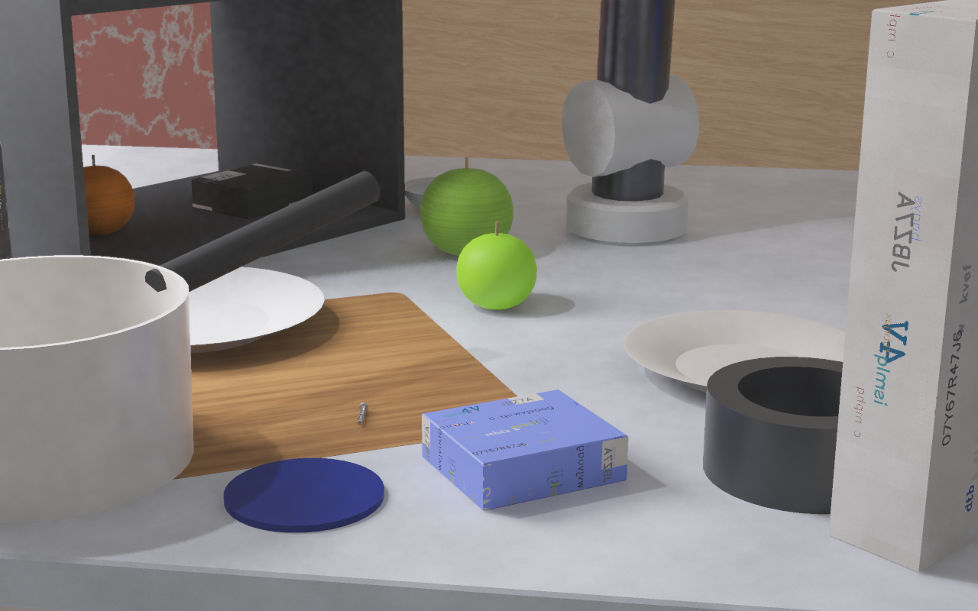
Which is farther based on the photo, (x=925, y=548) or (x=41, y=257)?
(x=41, y=257)

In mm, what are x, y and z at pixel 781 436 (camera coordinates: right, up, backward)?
(151, -68, -762)

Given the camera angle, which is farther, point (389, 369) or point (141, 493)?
point (389, 369)

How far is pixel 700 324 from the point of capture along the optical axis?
1024 millimetres

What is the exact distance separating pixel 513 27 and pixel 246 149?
8.442ft

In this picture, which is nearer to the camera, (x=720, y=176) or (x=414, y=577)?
(x=414, y=577)

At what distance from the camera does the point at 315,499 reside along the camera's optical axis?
0.77m

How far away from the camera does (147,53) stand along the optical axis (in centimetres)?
406.5

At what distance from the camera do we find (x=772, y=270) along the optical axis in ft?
3.93

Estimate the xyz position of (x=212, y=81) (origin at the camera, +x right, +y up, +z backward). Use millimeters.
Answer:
(-805, 652, -4288)

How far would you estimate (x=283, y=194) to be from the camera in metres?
1.34

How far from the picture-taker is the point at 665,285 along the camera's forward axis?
1.16 metres

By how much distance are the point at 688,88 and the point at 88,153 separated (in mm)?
702

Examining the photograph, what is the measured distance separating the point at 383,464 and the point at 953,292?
32.7 cm

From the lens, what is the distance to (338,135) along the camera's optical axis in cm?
137.2

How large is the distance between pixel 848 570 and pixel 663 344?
30.5cm

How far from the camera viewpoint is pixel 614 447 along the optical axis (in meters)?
0.80
